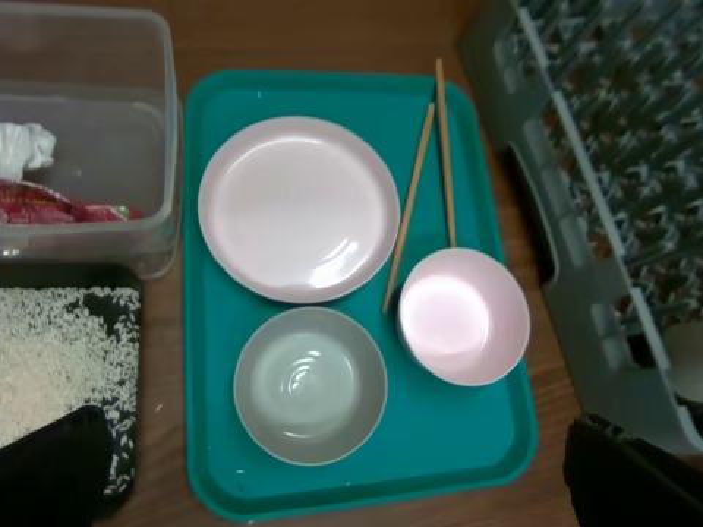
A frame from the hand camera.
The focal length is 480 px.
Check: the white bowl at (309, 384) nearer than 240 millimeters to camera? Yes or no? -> no
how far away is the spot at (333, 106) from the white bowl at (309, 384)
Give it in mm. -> approximately 284 millimeters
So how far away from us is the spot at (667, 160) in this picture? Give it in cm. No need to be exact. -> approximately 54 centimeters
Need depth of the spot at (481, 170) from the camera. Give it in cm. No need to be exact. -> approximately 50 centimeters
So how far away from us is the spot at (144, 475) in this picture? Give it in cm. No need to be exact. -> approximately 37 centimeters
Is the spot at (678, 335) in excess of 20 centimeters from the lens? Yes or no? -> yes
